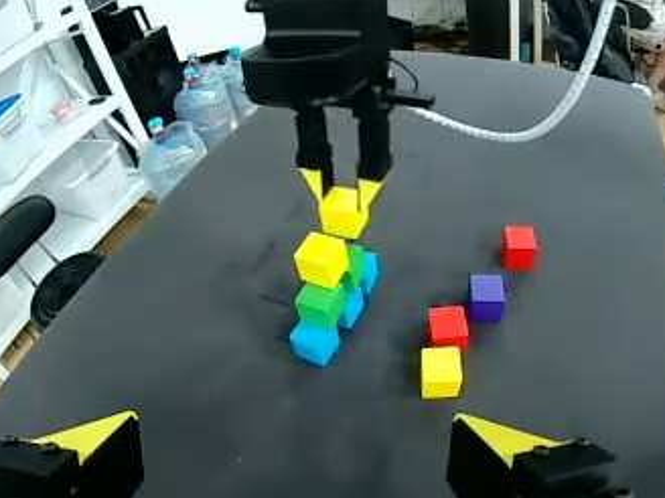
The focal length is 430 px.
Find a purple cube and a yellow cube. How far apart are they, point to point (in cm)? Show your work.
Purple cube: pixel (487, 300), depth ≈ 33.3 cm
Yellow cube: pixel (321, 256), depth ≈ 33.1 cm
Gap across the image ≈ 14.7 cm
Depth gap = 33.3 − 33.1 = 0.2 cm
Distance = √(gap across the image² + depth gap²) = √(14.7² + 0.2²) = 14.7 cm
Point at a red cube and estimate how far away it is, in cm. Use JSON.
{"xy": [447, 320], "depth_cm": 33.2}
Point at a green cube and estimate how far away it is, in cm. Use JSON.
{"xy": [321, 304], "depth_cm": 33.7}
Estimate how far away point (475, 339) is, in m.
0.345
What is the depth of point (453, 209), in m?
0.457
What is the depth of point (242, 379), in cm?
37.5
